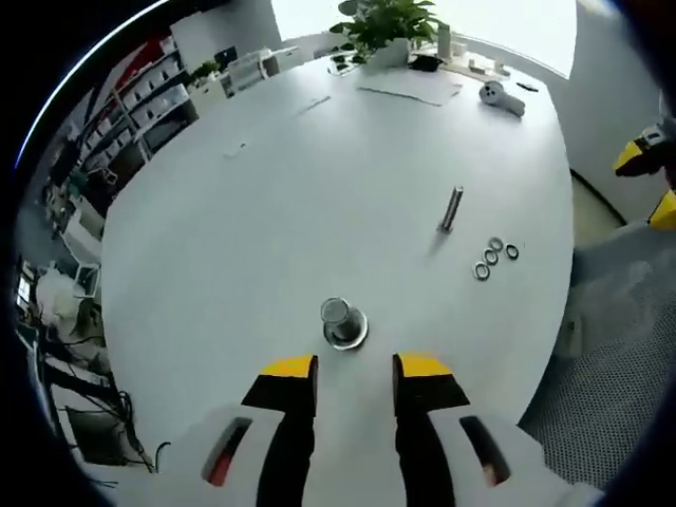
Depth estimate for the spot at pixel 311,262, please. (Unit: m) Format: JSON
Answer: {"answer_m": 0.23}
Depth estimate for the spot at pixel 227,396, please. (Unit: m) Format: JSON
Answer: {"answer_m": 0.16}
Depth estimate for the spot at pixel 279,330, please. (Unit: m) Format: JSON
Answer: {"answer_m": 0.20}
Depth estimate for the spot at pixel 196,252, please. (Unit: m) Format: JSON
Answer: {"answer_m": 0.26}
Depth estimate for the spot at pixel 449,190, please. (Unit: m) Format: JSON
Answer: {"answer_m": 0.26}
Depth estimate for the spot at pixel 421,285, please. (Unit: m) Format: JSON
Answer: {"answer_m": 0.20}
